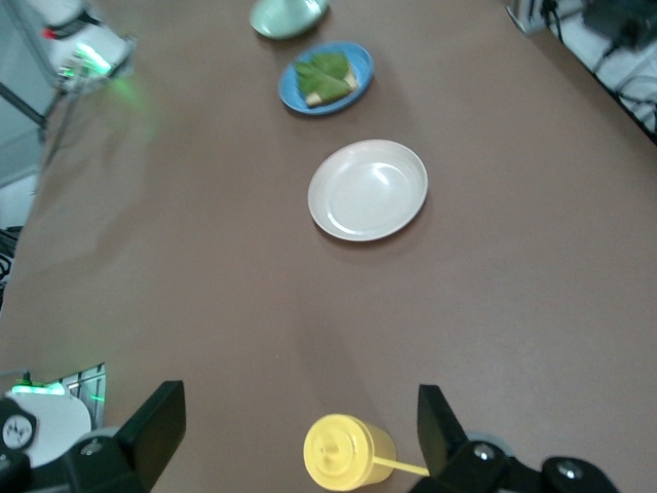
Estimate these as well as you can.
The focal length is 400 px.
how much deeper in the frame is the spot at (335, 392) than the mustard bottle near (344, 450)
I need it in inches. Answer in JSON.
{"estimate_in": 7.8}
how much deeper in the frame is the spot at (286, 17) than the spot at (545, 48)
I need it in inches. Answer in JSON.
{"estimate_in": 10.5}
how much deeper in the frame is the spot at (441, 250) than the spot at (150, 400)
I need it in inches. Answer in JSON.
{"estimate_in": 18.0}
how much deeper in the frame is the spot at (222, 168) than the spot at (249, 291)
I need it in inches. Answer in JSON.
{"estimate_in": 6.1}
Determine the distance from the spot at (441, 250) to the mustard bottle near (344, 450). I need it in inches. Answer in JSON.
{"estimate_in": 13.3}
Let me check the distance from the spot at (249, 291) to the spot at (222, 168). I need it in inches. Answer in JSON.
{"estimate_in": 11.6}
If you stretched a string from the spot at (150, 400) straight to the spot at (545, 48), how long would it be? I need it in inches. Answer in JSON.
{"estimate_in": 33.2}
